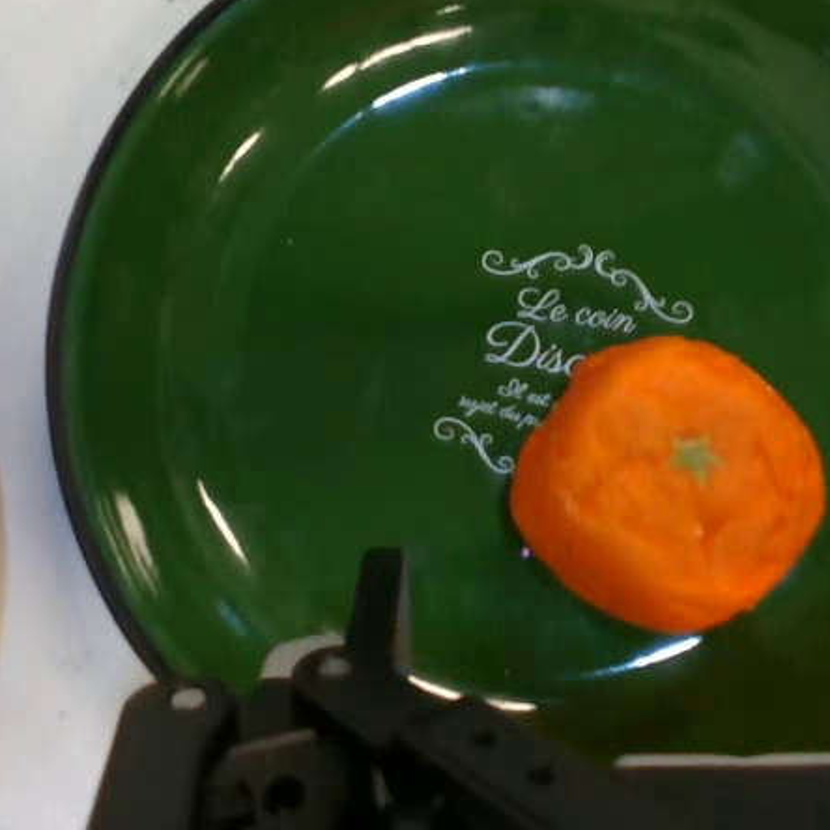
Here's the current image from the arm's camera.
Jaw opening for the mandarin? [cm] 5.9 cm
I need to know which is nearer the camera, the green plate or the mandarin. the mandarin
